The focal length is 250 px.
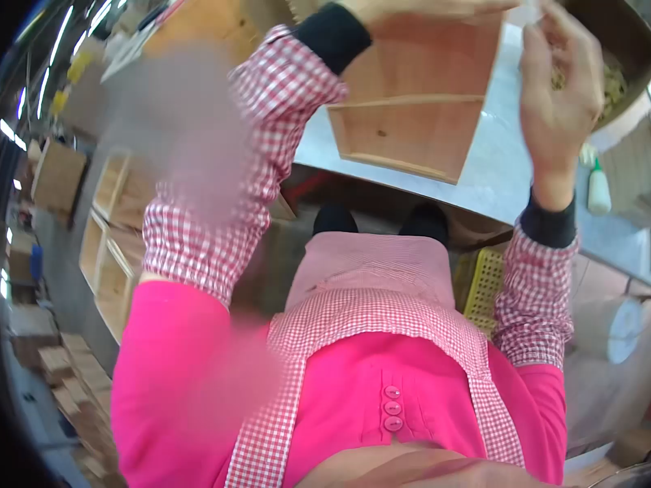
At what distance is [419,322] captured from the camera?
0.198 m

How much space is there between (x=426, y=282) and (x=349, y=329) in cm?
39.3

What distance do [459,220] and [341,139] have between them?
1.611 feet

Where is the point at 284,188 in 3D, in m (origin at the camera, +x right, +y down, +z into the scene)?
(-0.187, -0.246, 1.096)

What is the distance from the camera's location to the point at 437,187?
434 mm

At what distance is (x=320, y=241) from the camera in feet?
2.161

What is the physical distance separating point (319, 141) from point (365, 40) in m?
0.405

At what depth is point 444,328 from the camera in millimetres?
208

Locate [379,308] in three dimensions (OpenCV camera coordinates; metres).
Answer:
(0.047, 0.058, 0.215)

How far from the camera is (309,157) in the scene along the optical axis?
0.529 m

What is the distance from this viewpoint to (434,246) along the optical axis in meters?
0.589

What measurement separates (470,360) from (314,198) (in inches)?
45.89

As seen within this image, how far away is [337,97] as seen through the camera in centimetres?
16.4

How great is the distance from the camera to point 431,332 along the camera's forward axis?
0.190m

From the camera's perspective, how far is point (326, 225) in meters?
0.796

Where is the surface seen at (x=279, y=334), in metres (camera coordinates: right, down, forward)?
(-0.044, 0.082, 0.216)

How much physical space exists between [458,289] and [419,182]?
609 millimetres
